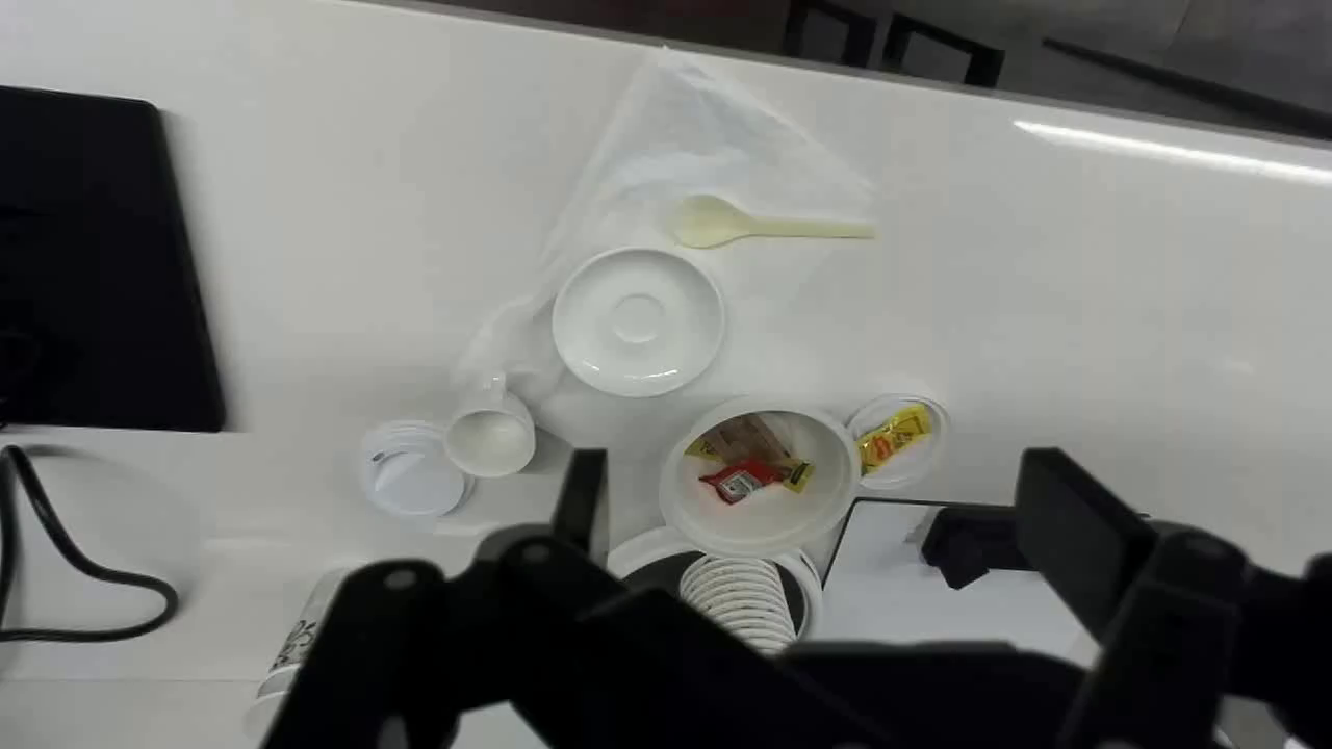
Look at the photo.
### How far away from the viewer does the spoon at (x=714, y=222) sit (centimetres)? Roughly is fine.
51 centimetres

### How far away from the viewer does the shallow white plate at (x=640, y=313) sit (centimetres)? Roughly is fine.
54 centimetres

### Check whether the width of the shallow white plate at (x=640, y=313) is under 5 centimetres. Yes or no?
No

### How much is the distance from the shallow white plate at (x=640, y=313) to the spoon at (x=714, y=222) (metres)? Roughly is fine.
0.08 metres

